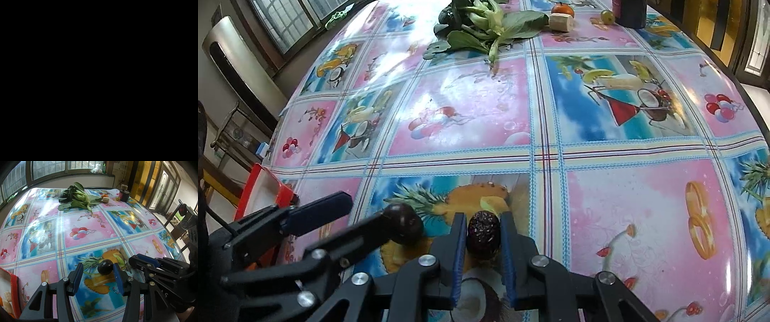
**What's the range from the camera to the spot at column 143, row 303? Report lengths in cm. Just the number.**
10.0

**please estimate depth for the dark round plum at column 105, row 268
Report lengths in cm. Just the number.**
12.0

**Is the fruit-print tablecloth at column 86, row 225 nearer to the point the photo was taken from than the small green fruit at column 117, row 198? Return a boolean.**
True

**What's the camera's distance to the dark jar at column 124, row 195? Report lengths in cm. Just the number.**
30.9

**The spot at column 37, row 258 vs the spot at column 148, row 286: how much deeper into the scene is the first? Report lengths in cm. Just the number.**
6.9

**Which is at a greater distance from the camera, the spot at column 93, row 244 or the spot at column 74, row 195?**
spot at column 74, row 195

